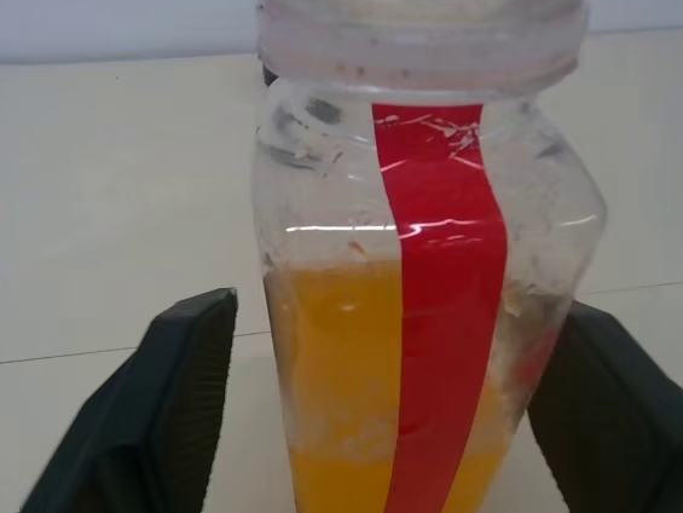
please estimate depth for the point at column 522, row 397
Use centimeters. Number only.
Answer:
7.6
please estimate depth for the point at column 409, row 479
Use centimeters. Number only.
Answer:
7.4
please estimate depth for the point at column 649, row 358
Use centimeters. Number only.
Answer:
7.0
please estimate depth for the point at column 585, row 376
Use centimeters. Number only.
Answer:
7.2
